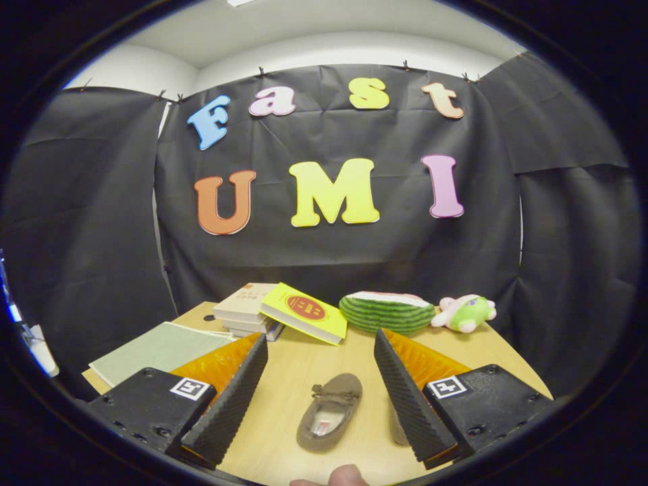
Question: Depth check: is the wooden table at (313,364) in front of the spot at pixel (317,175) from the camera's point of view?
Answer: Yes

Question: camera to the watermelon-slice plush at (386,312) distance pls
Answer: Around 55.1 centimetres.

Question: Give the depth of the spot at pixel (357,103) relative to the camera.
Answer: Estimated at 75.2 centimetres.

Question: From the camera, how far is the pink-and-green plush toy at (465,312)?
Answer: Close to 47.5 centimetres.

Question: camera to the spot at pixel (273,110) distance pls
Answer: The spot at pixel (273,110) sits about 78.7 centimetres away.

Question: Need to know the nearer one: the spot at pixel (215,166) or the yellow book at (305,312).
Answer: It's the yellow book at (305,312).

